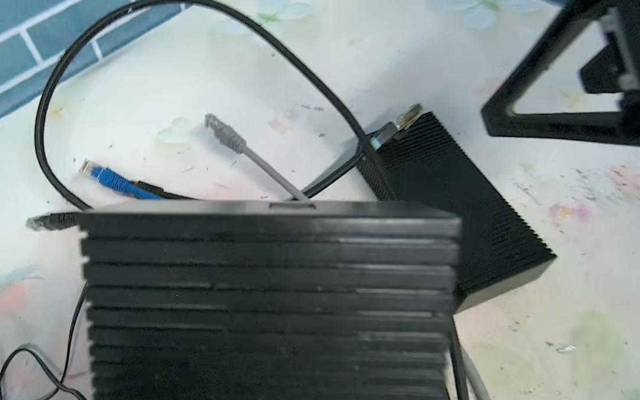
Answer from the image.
Relative to the camera, the spot at <631, 379> sits at a depth of 26.0 centimeters.
The spot at <226, 74> lies at roughly 41.8 centimeters from the camera.
Compared with the spot at <636, 336>, the spot at <183, 168> is farther from the lens by 6.4 centimeters.
Checking the spot at <198, 357> against the spot at <582, 204>, the farther from the camera turns out to be the spot at <582, 204>.
The photo places the spot at <188, 217> at a depth of 6.2 centimeters.
